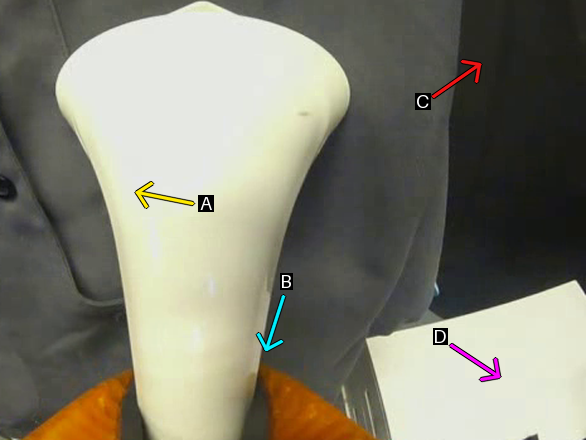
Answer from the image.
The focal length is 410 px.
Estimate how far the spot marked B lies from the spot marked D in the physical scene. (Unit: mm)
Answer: Approximately 542 mm
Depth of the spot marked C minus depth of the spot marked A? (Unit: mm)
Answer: Approximately 836 mm
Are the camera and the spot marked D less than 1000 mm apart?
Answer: Yes
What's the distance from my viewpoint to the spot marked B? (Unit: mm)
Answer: Approximately 257 mm
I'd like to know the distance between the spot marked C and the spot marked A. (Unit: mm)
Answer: Approximately 1096 mm
